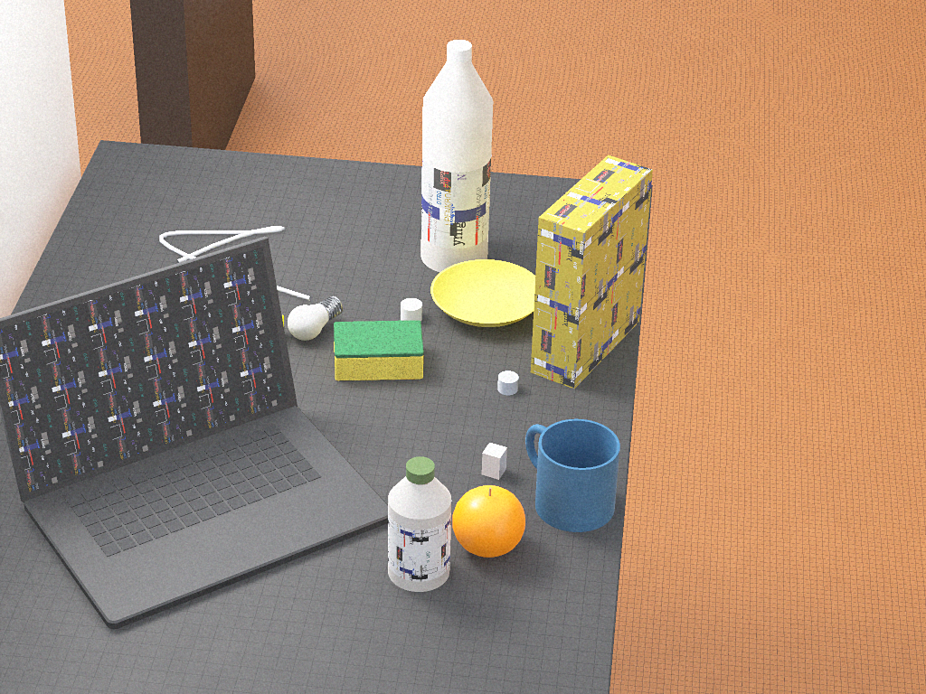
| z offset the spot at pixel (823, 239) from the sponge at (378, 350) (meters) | 1.9 |
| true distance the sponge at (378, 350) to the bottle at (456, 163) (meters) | 0.3 |
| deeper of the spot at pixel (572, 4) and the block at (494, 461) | spot at pixel (572, 4) |
